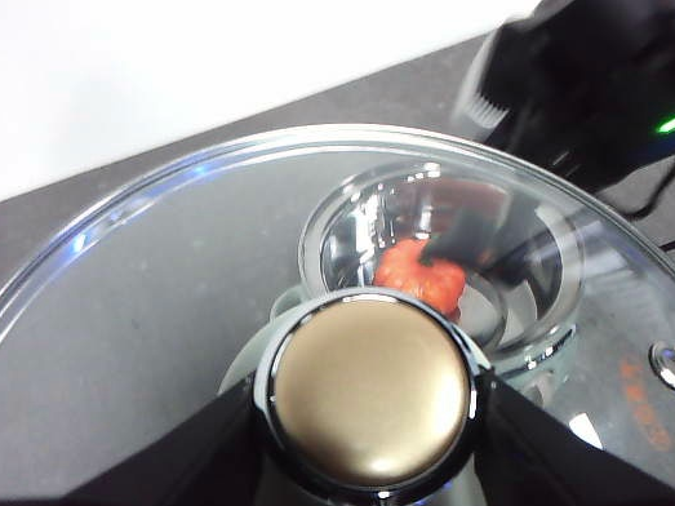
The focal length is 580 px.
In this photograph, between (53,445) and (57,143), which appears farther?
(57,143)

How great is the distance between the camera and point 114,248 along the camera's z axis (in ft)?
0.61

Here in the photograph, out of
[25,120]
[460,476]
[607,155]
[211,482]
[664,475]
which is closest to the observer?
[211,482]

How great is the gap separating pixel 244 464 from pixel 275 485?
0.01m

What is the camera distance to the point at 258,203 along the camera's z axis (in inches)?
7.80

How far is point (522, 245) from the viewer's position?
19.5 cm

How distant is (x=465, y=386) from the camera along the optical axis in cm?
10.8

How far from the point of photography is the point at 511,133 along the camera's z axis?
325 mm

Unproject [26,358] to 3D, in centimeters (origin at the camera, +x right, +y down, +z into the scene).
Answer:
(-8.7, 2.9, 16.9)

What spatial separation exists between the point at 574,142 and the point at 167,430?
24.7 cm

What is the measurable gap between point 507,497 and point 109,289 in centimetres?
13.2

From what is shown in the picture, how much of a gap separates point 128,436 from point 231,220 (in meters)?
0.07

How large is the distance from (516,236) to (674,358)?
6.0 centimetres

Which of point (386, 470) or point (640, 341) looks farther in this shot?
point (640, 341)

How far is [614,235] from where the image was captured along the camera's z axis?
19.0 centimetres

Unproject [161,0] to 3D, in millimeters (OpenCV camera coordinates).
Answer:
(-203, -294, 706)

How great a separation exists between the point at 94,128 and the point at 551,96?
0.64m

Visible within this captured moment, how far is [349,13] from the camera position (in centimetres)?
83.8

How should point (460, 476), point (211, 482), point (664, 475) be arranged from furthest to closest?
point (664, 475) → point (460, 476) → point (211, 482)

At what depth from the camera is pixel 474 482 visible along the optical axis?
116 mm

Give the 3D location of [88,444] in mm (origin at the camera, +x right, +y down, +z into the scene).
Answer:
(-68, 52, 163)

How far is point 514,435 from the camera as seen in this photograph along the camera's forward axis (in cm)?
9.6
